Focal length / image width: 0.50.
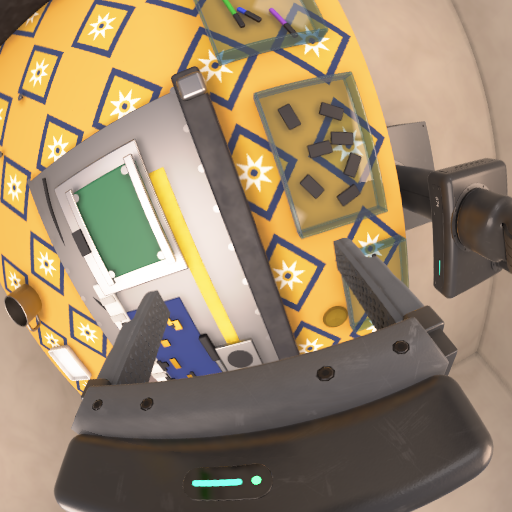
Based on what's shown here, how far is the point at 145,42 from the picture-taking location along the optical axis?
377 millimetres

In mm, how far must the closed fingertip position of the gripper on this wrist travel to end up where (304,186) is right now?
394

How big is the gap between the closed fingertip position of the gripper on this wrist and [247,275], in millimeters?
369

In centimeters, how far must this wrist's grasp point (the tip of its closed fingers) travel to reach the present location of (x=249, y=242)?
34.4

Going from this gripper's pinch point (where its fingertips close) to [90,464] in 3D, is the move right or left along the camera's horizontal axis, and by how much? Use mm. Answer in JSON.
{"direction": "left", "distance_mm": 38}

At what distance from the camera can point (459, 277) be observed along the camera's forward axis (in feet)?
1.703

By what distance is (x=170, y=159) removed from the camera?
0.466 meters

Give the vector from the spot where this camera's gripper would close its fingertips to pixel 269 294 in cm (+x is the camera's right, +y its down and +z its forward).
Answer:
(3.5, 6.7, 38.6)

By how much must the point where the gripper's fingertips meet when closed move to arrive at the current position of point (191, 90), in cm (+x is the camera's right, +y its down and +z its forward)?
(-10.7, -30.4, 22.1)

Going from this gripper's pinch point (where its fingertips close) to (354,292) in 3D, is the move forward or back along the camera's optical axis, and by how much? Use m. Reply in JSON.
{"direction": "back", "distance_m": 0.029}

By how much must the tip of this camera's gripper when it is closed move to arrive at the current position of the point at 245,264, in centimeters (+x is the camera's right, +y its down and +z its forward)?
(-1.5, 0.2, 35.8)

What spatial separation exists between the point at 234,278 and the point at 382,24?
1542 millimetres

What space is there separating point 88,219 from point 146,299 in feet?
1.514

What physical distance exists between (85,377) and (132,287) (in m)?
0.501

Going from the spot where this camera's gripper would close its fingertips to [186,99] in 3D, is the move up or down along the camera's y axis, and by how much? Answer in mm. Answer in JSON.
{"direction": "up", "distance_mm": 291}

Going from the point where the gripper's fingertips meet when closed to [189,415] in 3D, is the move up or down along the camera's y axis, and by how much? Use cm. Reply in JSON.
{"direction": "down", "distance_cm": 2.6}

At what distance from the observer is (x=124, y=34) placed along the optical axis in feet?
1.186

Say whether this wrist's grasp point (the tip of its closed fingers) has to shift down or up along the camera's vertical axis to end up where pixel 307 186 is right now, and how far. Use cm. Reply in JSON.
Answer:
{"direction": "up", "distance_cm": 15.5}

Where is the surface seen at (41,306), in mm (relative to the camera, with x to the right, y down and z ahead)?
(-683, 161, 606)

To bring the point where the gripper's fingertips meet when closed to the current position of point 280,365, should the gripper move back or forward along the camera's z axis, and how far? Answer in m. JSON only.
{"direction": "back", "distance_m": 0.090}
